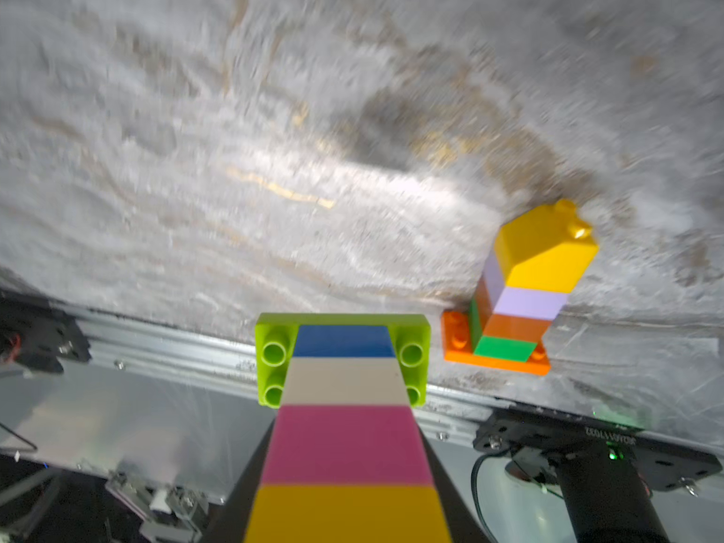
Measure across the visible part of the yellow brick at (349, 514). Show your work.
Physical span ≈ 3.5 cm
Endpoints: (252, 514), (442, 514)
Apparent span = 442 − 252 = 190 px
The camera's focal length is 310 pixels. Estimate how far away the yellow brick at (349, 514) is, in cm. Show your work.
Depth = focal length × physical span / apparent span = 310 × 3.5 / 190 = 5.7 cm
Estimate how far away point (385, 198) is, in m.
0.177
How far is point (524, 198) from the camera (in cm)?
16.5
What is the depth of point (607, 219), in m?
0.166
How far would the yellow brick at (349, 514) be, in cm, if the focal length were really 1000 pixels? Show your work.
Depth = focal length × physical span / apparent span = 1000 × 3.5 / 190 = 18.4 cm
